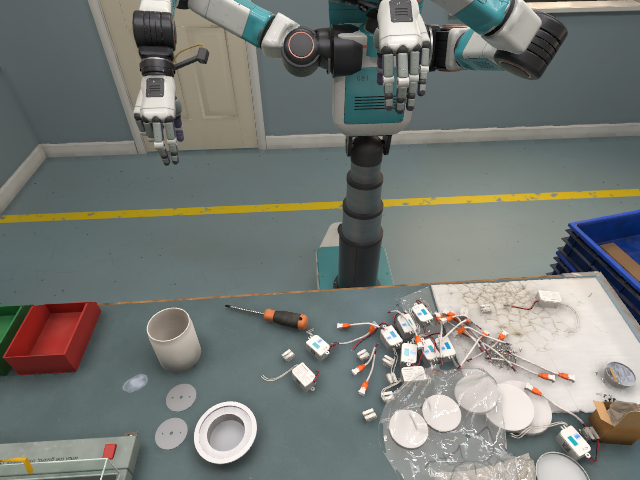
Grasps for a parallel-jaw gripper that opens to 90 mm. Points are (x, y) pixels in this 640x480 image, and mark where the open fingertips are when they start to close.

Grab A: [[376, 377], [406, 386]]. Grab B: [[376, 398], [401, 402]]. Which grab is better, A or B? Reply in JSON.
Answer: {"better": "B", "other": "blocked"}

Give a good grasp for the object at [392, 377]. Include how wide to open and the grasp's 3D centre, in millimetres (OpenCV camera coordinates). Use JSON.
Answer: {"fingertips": [[376, 387], [399, 391]], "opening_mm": 45, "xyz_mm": [135, 296, 842]}

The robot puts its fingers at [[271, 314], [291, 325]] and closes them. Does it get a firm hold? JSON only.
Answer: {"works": false, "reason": "too_narrow"}

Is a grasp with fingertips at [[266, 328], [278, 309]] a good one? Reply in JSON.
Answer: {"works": true}

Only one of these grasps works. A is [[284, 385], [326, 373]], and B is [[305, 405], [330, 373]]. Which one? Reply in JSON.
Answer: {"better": "A", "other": "slips"}

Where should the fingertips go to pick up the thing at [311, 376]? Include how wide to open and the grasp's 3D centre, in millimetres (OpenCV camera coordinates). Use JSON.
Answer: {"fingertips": [[294, 389], [314, 371]], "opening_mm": 55, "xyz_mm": [-31, 281, 857]}

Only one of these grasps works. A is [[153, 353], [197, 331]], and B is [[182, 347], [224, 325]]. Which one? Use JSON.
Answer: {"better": "A", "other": "finger_hits_object"}

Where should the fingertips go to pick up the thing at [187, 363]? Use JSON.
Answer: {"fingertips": [[151, 352], [197, 335]]}

